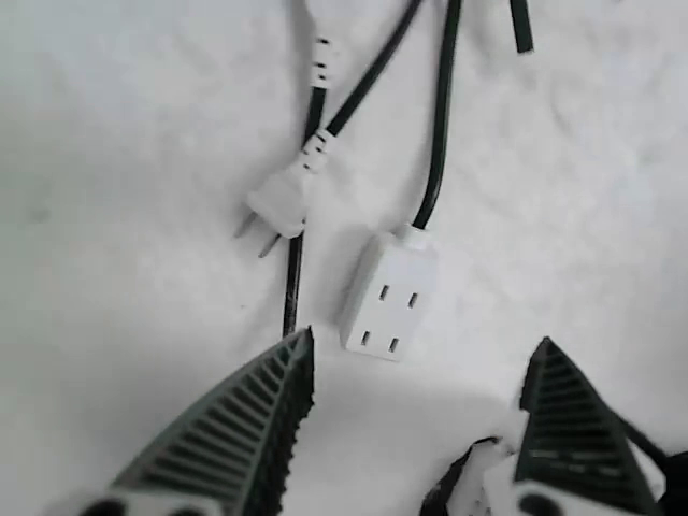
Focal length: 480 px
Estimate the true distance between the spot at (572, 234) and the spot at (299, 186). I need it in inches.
Roughly 4.6 in
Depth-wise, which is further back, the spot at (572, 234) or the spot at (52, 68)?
The spot at (572, 234)
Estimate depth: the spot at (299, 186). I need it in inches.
Roughly 7.4 in
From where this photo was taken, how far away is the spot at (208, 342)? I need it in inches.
Roughly 8.7 in
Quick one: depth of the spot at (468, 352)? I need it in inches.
Roughly 8.9 in
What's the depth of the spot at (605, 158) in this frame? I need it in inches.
Roughly 7.5 in
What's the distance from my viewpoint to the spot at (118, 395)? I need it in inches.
Roughly 9.1 in
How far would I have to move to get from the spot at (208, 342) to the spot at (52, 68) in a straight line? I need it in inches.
Roughly 4.9 in
